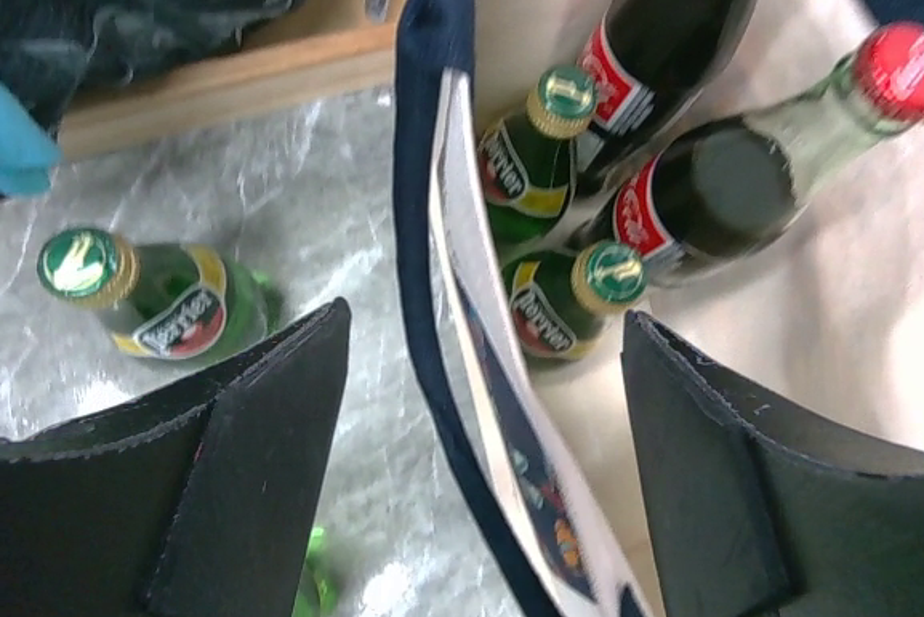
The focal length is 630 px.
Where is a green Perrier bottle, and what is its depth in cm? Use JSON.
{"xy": [610, 279], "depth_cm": 23.9}
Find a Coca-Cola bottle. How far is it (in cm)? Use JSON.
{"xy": [666, 36], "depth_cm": 26.0}
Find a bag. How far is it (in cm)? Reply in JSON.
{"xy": [873, 316], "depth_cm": 25.7}
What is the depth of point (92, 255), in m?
0.210
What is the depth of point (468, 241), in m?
0.176
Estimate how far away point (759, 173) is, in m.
0.229
